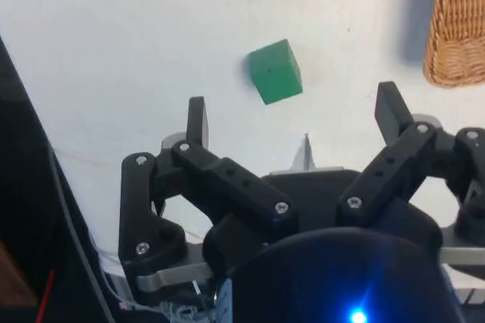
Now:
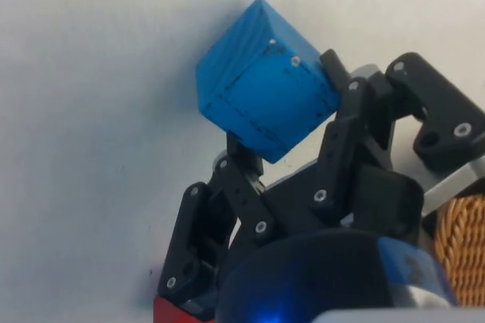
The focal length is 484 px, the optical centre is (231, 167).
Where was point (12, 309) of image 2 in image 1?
out of view
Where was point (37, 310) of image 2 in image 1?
out of view
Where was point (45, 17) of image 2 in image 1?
out of view
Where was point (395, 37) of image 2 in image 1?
out of view
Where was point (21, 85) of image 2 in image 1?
out of view
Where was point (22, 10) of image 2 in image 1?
out of view
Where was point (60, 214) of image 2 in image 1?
out of view
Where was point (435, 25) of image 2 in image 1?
out of view
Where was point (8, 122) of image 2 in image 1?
out of view
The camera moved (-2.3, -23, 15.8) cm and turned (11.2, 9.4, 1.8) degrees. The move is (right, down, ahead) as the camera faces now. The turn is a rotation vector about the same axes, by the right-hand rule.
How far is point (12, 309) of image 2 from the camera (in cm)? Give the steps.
In image 1: out of view, so can't triangulate
Depth by eye ~ 37.3 cm
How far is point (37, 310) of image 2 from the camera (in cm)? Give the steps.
In image 1: out of view, so can't triangulate
Depth by eye ~ 37.7 cm
